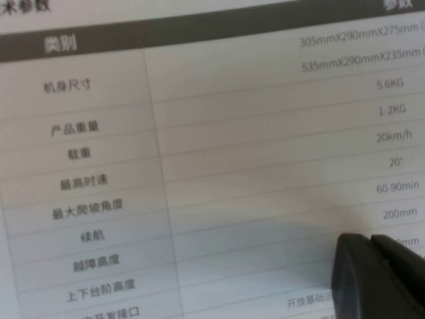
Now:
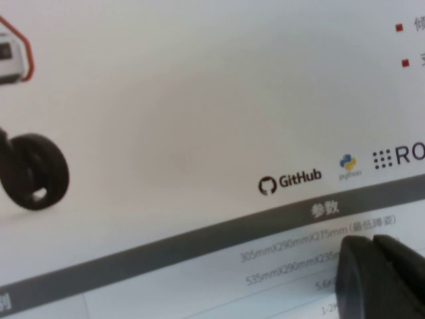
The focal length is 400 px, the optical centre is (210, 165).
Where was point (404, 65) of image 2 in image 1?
out of view
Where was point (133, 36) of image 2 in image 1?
out of view
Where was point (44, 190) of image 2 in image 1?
out of view
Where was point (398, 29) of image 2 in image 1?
out of view
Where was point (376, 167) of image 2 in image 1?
out of view
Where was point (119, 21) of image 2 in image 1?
out of view
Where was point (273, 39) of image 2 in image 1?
out of view
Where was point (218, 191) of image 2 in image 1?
out of view
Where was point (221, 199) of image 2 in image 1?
out of view
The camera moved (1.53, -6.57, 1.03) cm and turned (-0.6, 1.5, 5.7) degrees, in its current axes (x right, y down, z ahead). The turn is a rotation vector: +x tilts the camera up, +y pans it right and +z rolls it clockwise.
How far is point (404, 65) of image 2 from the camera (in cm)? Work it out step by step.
Match in image 1: out of view, so can't triangulate
Depth by eye: about 11.6 cm
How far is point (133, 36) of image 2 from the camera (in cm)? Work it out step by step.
Match in image 1: out of view, so can't triangulate
Depth by eye: about 10.3 cm
